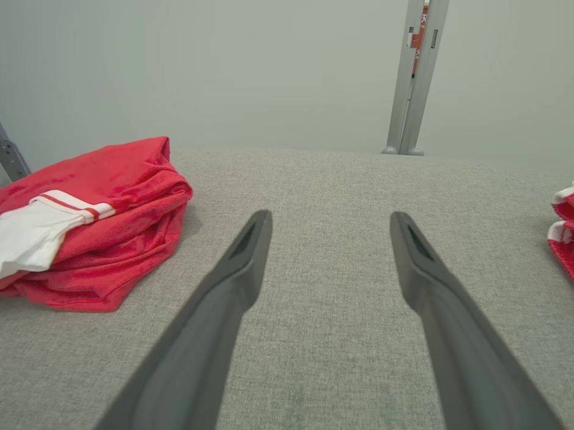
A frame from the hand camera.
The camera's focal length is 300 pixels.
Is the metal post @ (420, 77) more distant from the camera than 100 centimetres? No.
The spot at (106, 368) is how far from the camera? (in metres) 0.184 metres.
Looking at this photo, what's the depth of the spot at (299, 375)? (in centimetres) 17.1 centimetres.
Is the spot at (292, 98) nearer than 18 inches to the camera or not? No.
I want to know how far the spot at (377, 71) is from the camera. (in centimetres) 60.8 centimetres.
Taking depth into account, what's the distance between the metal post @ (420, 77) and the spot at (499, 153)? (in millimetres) 283 millimetres.
